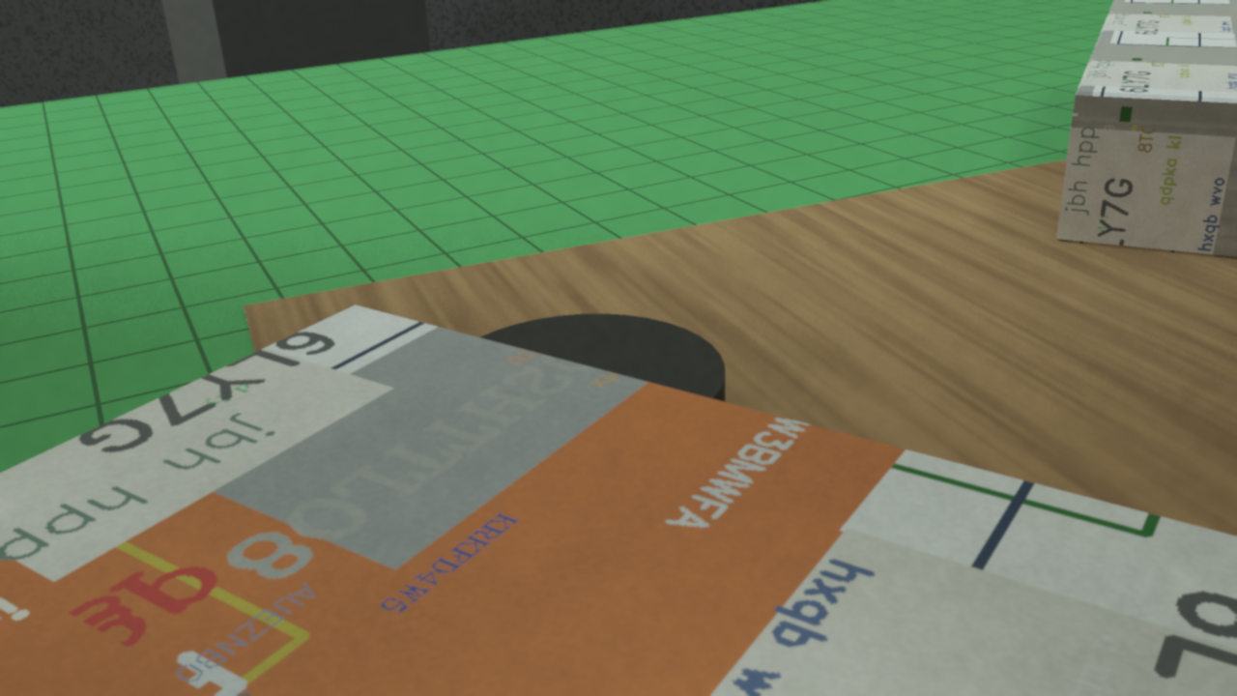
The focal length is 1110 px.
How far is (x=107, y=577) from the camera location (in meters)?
0.107

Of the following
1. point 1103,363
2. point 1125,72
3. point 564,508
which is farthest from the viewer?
point 1125,72

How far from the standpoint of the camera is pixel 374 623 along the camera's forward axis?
9.9 cm

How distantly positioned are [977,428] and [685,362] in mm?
52

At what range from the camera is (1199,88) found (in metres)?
0.255

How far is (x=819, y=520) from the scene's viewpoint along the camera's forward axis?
0.362 feet

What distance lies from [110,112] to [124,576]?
40.9 centimetres

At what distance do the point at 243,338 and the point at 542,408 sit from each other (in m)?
0.132

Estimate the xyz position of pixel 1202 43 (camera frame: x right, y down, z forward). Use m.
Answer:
(0.159, -0.083, 0.301)

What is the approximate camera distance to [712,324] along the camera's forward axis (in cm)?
23.8

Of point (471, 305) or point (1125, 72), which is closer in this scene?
point (471, 305)

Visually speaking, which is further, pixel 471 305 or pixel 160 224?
pixel 160 224

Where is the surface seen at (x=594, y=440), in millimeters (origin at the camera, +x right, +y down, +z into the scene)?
(-3, 11, 127)

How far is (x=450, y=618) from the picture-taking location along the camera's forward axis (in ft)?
0.326

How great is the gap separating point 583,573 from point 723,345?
0.128 metres

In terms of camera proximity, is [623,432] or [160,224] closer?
[623,432]

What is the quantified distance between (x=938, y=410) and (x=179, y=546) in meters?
0.135

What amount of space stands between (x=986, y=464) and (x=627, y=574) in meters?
0.099

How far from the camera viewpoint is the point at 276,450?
0.128m

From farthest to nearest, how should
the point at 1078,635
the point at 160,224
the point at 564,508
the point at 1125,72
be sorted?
the point at 160,224
the point at 1125,72
the point at 564,508
the point at 1078,635

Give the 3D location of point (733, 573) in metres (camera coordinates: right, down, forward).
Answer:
(0.011, 0.021, 0.103)

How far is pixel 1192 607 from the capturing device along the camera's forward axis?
0.096 m

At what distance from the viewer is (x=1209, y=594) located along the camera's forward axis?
98 mm
